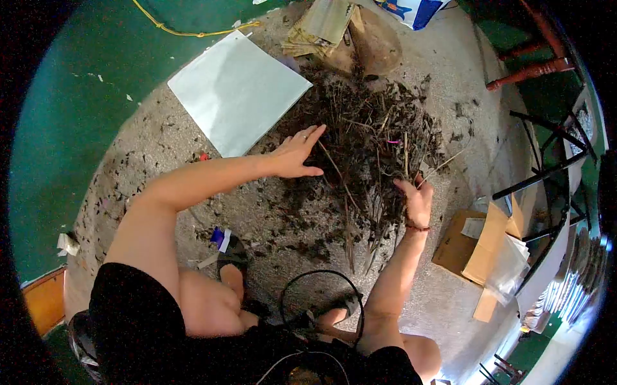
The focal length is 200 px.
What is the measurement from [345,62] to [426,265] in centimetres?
76.1

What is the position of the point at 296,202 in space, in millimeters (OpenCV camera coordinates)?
(-42, 8, 545)

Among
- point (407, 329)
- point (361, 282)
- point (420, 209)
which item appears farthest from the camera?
point (407, 329)

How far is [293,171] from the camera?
0.382m

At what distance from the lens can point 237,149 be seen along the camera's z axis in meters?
0.485

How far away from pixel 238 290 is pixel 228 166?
1.183 feet

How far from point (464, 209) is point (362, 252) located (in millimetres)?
520

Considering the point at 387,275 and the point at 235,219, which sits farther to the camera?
the point at 235,219

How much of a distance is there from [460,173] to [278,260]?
31.17 inches

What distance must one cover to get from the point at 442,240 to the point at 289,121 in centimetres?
70.0

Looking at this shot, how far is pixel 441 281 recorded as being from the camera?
66.3cm

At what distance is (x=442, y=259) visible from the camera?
2.149ft

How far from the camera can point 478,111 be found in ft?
2.112

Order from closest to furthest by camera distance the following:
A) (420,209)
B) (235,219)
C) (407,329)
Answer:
(420,209) < (235,219) < (407,329)

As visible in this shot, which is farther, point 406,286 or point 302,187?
point 302,187

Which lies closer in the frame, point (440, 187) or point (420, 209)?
point (420, 209)

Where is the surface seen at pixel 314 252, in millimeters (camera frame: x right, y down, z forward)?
(6, 154, 562)

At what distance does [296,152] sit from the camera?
382mm

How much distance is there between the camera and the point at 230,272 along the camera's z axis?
49.3 centimetres

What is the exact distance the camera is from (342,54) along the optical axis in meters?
0.487

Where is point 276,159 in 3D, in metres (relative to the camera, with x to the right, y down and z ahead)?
(-0.067, -0.075, 0.361)

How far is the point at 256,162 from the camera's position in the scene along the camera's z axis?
34.0cm

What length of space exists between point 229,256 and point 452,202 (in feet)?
2.717
